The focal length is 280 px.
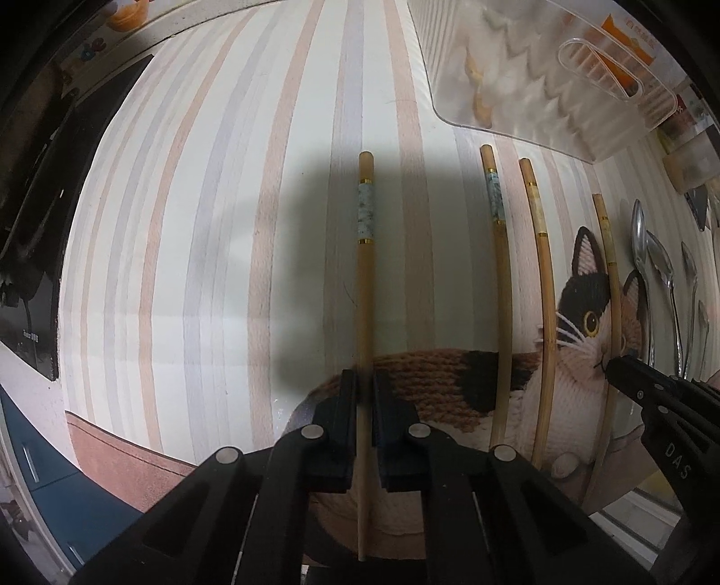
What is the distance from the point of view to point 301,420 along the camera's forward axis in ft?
0.429

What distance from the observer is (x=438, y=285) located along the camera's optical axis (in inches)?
5.26

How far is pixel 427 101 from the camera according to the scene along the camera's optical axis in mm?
145

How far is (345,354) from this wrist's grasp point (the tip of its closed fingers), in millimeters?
14

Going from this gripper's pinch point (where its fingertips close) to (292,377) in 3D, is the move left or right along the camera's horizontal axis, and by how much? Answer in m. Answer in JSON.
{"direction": "left", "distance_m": 0.035}

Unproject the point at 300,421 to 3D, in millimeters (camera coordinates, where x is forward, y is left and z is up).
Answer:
(131, 32, -60)

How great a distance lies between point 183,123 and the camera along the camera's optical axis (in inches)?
5.78

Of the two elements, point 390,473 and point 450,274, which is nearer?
point 390,473

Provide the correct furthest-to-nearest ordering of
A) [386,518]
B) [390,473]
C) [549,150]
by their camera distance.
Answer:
[549,150]
[386,518]
[390,473]

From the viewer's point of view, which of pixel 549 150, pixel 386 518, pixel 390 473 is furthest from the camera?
pixel 549 150

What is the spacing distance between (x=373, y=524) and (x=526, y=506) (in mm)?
111

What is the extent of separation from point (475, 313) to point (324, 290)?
0.077 m

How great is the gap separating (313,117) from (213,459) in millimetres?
183

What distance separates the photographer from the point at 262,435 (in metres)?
0.130

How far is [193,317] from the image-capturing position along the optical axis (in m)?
0.136

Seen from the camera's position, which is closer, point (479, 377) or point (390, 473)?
point (390, 473)

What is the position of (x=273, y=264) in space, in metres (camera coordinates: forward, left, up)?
(0.137, 0.046, 0.021)

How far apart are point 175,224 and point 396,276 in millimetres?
139

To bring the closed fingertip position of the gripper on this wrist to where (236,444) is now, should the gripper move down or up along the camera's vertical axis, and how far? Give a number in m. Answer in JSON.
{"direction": "down", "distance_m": 0.044}

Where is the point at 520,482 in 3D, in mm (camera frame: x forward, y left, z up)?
(53, -42, -47)

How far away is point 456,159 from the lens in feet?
0.464

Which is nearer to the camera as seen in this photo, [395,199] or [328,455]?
[328,455]

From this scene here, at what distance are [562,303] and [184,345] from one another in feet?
0.723

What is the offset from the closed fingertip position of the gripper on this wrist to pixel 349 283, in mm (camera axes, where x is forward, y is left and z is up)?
(6, 6, 45)

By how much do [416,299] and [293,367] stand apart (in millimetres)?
70

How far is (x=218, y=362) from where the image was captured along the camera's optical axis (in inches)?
5.27

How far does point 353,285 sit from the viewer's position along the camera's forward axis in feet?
0.446
